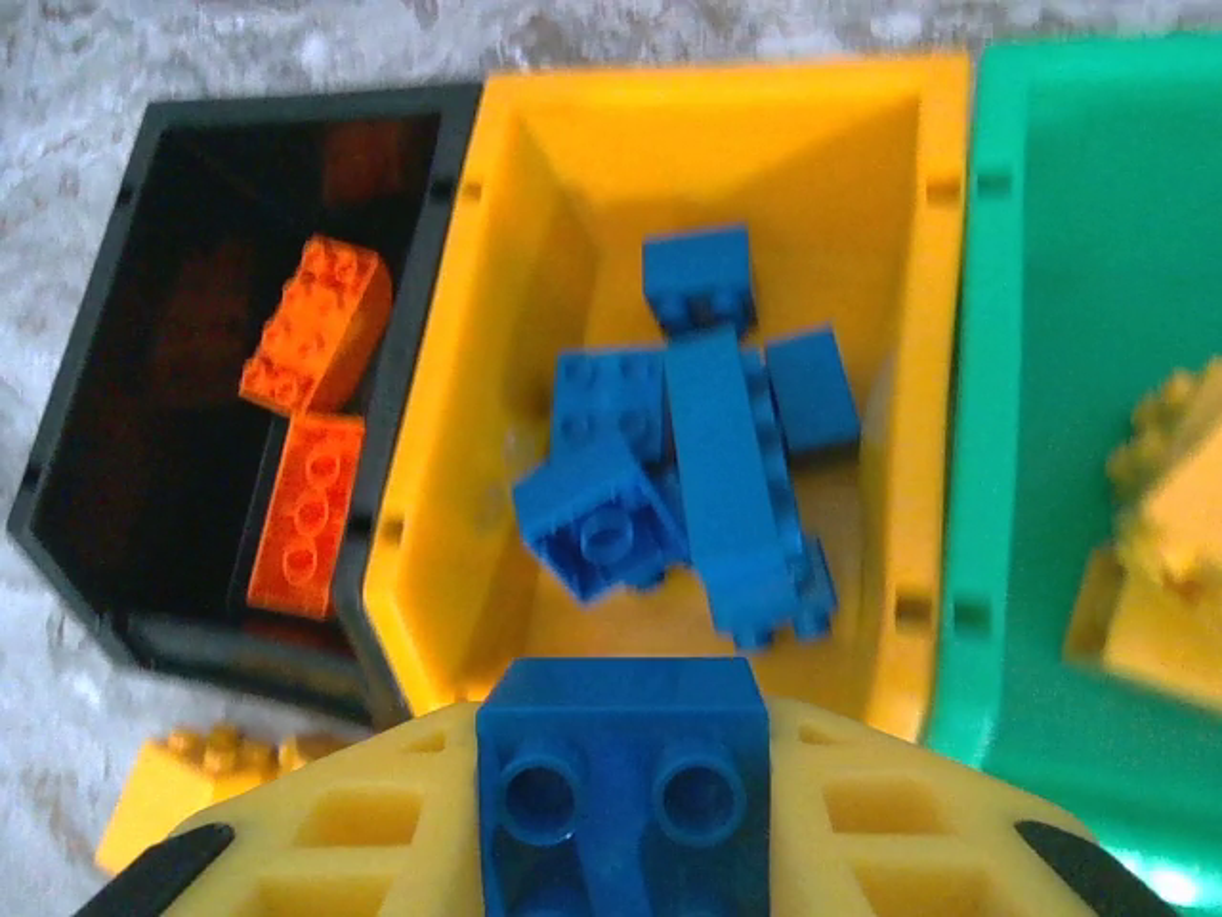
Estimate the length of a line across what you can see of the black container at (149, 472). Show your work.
Real size ≈ 17.9 cm
Edges: (196, 677), (271, 99)
Apparent size = √((271 − 196)² + (677 − 99)²) = 583 px
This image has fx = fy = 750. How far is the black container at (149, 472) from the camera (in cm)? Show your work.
Distance from the camera = focal length × real size ÷ apparent size = 750 × 17.9 ÷ 583 = 23.0 cm
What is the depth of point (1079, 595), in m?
0.194
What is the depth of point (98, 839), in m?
0.268
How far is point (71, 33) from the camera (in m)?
0.388
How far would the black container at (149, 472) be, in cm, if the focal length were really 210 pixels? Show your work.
Distance from the camera = focal length × real size ÷ apparent size = 210 × 17.9 ÷ 583 = 6.4 cm
